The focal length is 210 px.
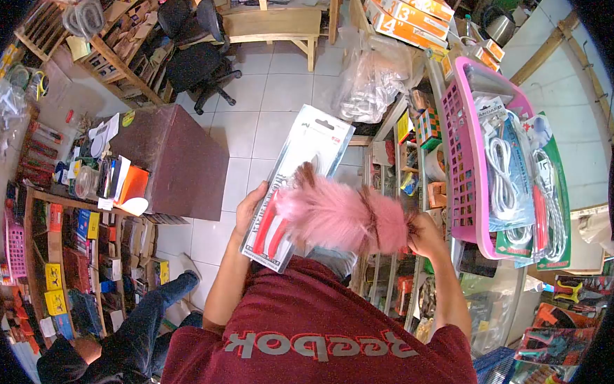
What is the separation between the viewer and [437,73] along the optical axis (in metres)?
0.447

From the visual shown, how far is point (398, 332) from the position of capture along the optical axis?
241 millimetres

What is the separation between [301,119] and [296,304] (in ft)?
0.884

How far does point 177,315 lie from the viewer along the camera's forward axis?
1.332m

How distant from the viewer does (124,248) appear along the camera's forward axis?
3.992 ft

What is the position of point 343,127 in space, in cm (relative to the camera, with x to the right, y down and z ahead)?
(5.2, -9.2, 29.4)

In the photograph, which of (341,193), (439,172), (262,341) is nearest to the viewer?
(262,341)

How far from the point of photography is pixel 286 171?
0.984ft

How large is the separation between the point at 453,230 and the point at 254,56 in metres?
2.140

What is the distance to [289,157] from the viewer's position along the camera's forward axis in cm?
29.8

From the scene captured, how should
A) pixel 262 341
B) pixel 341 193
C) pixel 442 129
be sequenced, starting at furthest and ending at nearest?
pixel 442 129, pixel 341 193, pixel 262 341

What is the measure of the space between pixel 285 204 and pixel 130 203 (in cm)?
76.1

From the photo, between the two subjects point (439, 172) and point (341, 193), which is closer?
point (341, 193)

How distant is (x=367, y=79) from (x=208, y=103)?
1.492 m

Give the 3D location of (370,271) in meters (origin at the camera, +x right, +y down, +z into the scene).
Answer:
(0.365, 0.451, 1.121)

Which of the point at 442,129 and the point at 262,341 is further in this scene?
the point at 442,129

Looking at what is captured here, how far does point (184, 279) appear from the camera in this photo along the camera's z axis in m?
1.212

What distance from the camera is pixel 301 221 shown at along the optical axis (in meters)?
0.262

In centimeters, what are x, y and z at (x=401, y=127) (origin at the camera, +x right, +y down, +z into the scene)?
(41.9, -28.4, 85.3)

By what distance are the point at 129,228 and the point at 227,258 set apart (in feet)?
5.160

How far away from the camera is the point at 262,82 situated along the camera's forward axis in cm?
172.8

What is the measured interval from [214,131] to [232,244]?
1.538 metres
